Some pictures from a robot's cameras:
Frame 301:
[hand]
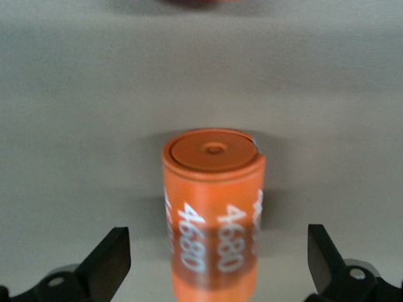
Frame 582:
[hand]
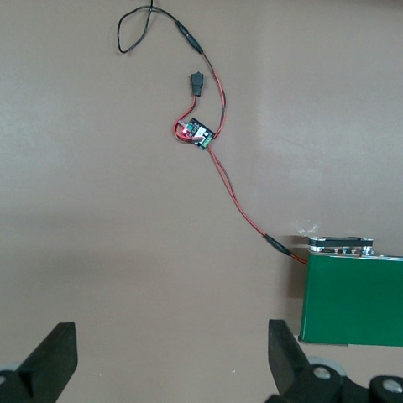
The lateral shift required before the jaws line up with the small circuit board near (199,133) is 17 millimeters to the right.
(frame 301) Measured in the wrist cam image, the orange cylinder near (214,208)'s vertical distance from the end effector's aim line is 31 millimeters up.
